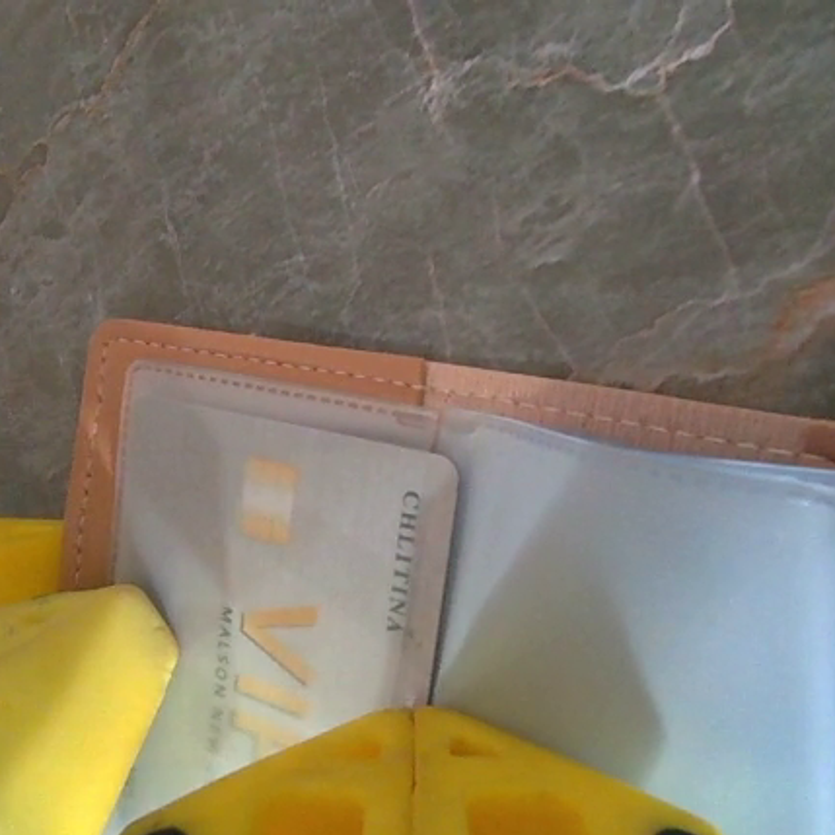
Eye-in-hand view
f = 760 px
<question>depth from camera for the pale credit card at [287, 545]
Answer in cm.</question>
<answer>About 10.1cm from the camera.</answer>
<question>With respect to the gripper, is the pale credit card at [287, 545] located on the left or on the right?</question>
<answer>From what I can see, left.</answer>
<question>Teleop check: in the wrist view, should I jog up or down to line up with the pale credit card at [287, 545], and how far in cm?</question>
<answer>Shift 1.8cm up to line up.</answer>
